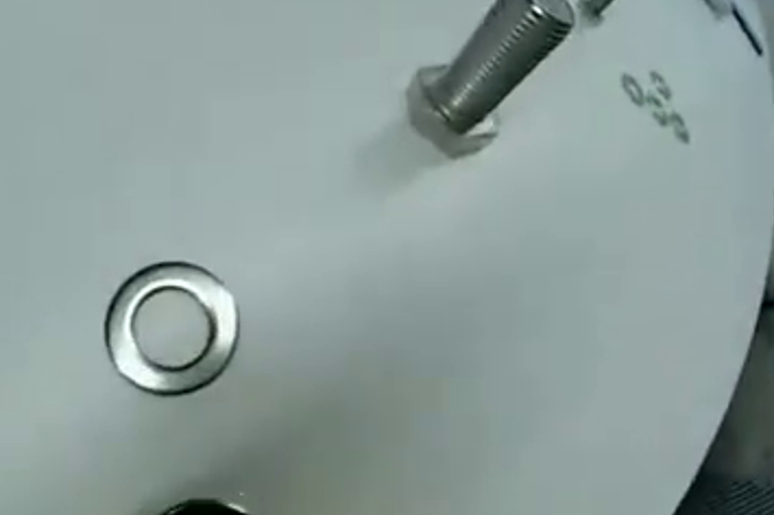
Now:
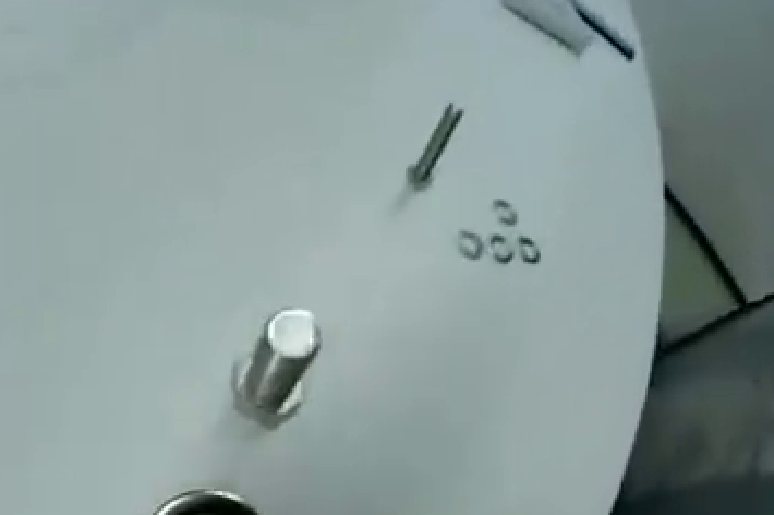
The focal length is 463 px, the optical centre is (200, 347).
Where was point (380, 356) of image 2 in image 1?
[562, 137]
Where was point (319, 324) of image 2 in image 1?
hidden
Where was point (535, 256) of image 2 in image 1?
[685, 135]
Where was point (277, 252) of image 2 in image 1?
[460, 0]
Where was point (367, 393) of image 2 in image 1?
[550, 166]
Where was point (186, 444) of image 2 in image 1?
[349, 139]
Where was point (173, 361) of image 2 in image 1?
[340, 49]
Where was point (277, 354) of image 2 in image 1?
[534, 8]
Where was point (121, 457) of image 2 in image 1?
[258, 133]
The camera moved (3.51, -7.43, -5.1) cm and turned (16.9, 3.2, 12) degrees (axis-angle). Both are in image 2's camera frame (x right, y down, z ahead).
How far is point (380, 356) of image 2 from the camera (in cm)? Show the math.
Same point in image 1: (562, 137)
Lens distortion: too large to triangulate
Depth by eye: about 21.2 cm
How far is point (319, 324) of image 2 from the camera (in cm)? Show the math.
Same point in image 1: hidden, so can't triangulate
Depth by eye: about 21.8 cm
